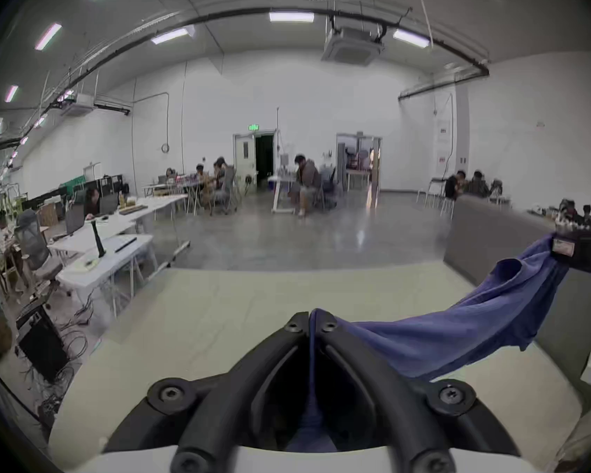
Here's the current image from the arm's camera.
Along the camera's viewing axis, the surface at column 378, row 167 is 6.46 m out.
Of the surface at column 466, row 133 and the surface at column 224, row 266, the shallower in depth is the surface at column 224, row 266.
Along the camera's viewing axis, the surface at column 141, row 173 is 5.97 m out.
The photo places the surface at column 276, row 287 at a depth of 1.03 m.
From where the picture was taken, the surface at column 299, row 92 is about 5.39 m away.
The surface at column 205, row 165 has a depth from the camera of 6.14 m.
